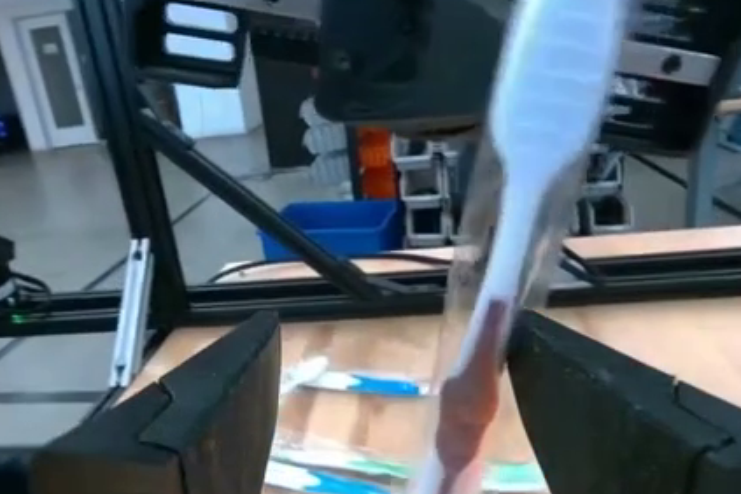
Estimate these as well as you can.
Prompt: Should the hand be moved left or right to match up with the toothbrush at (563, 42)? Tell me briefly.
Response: To grasp the toothbrush at (563, 42), the jaws have to slide right.

